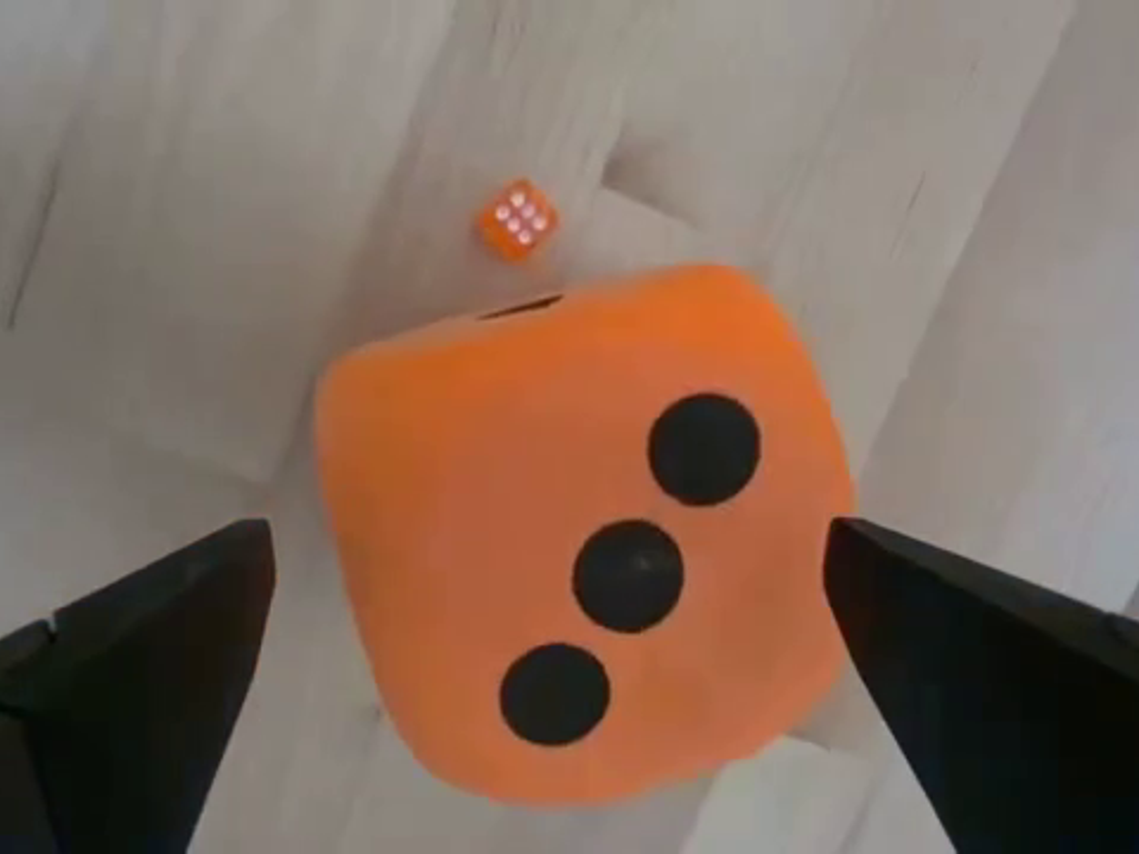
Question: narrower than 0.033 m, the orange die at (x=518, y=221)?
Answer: yes

